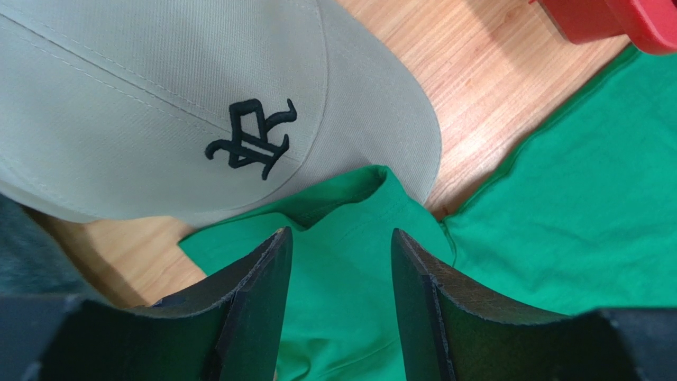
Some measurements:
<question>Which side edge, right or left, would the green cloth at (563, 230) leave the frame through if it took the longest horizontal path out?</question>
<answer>left</answer>
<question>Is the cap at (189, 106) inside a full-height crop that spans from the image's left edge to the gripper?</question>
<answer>yes</answer>
